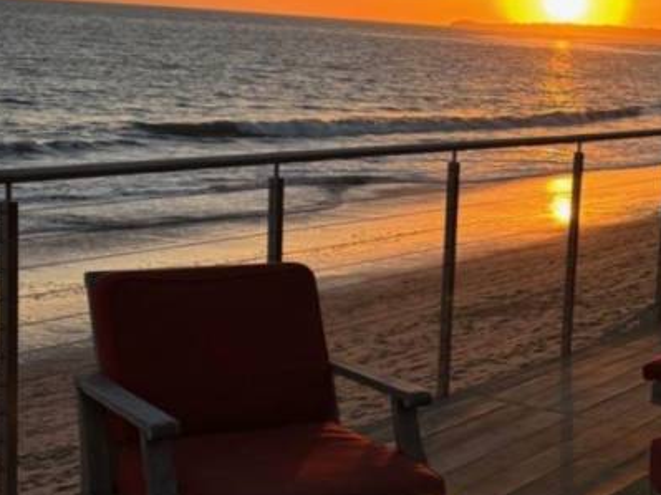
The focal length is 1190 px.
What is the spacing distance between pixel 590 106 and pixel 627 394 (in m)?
31.0

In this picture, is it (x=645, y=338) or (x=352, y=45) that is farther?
(x=352, y=45)

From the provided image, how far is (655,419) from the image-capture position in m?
4.18

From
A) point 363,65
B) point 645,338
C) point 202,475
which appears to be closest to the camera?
point 202,475

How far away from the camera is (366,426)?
421 centimetres

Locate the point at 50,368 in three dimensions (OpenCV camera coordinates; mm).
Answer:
(-1428, 621, 6272)

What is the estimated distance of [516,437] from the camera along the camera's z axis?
395 cm

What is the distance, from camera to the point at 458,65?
5344cm

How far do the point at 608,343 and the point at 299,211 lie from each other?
663 cm

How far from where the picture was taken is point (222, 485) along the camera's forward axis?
246 centimetres

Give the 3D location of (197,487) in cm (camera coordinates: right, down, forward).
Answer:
(-27, 49, 246)

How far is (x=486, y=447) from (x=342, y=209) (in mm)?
9109

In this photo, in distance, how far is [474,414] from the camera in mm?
4217

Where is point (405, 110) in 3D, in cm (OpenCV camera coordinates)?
(190, -350, 3032)

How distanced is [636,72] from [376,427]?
57699 mm

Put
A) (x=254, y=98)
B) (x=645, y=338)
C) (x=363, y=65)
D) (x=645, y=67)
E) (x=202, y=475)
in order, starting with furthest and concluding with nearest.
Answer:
(x=645, y=67)
(x=363, y=65)
(x=254, y=98)
(x=645, y=338)
(x=202, y=475)

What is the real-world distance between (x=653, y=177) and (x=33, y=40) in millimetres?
36210

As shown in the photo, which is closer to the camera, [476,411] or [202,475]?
[202,475]

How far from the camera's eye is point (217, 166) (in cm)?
341

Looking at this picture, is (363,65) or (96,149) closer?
(96,149)

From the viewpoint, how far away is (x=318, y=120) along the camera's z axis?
85.5ft

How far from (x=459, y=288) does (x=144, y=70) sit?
1219 inches

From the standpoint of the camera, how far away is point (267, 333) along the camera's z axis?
9.93 ft
